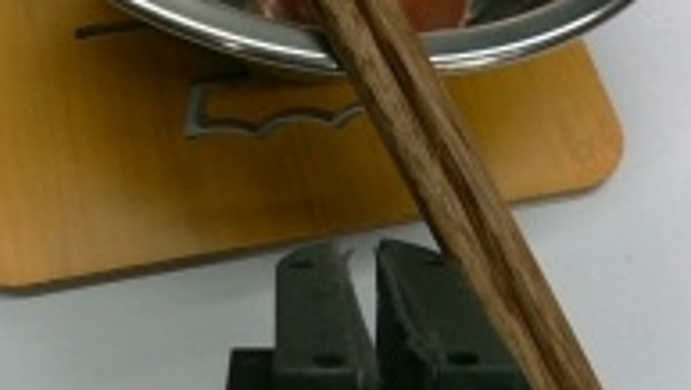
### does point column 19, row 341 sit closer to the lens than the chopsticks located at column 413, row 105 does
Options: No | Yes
No

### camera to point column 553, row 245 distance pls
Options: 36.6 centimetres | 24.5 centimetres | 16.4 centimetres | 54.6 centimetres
16.4 centimetres

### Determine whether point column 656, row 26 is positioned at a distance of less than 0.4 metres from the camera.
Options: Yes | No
Yes

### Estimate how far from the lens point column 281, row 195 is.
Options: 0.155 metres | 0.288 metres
0.155 metres

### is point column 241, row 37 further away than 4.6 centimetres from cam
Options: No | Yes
Yes

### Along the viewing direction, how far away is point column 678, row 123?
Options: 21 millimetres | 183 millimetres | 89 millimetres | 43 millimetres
183 millimetres

